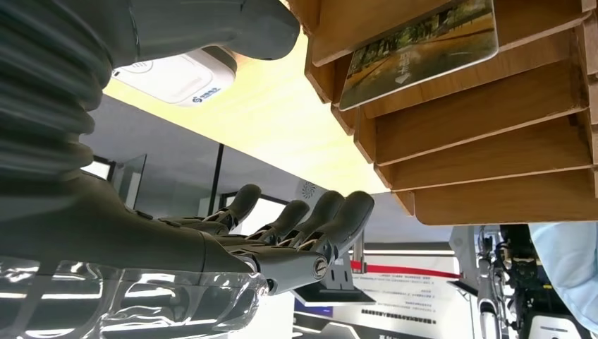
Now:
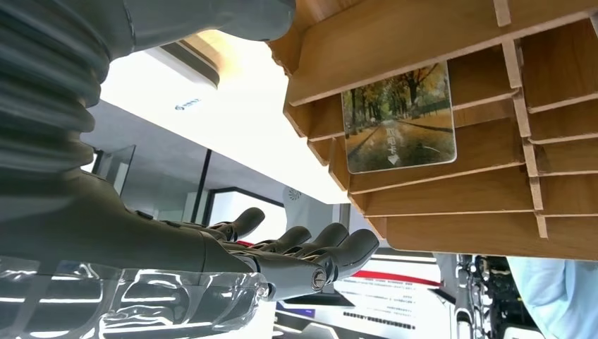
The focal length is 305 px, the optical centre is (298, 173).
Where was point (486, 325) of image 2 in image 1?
[510, 315]
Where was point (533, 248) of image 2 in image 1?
[586, 211]
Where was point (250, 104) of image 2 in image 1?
[267, 91]
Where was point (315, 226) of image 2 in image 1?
hidden
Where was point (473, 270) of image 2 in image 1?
[493, 259]
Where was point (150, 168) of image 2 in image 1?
[162, 176]
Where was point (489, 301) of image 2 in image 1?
[511, 291]
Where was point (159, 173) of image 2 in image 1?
[171, 180]
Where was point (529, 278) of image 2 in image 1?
[558, 260]
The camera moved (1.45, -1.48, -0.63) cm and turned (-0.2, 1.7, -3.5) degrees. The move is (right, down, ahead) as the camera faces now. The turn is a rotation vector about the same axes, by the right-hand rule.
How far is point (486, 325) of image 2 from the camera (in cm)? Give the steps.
Match in image 1: (510, 315)
Lens distortion: small
Without the rotation = (510, 315) rotated by (0.2, -1.7, 3.5) degrees = (488, 323)
Parallax in x = 488 − 486 = 2 px, too small to triangulate
Depth by eye ≈ 169.3 cm
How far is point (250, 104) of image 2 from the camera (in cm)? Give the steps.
Match in image 1: (267, 91)
Lens distortion: small
Without the rotation = (267, 91) rotated by (0.2, -1.7, 3.5) degrees = (263, 88)
Parallax in y = 88 − 104 = -16 px
Pixels from centre = 88 − 173 = -85 px
Depth = (focal length × move down − pixels from centre × move ahead) ÷ parallax = (305 × (-1.48) − (-85) × (-0.63)) ÷ (-16) = (-451.4 − 53.55) ÷ (-16) = -504.95 ÷ (-16) = 31.6 cm
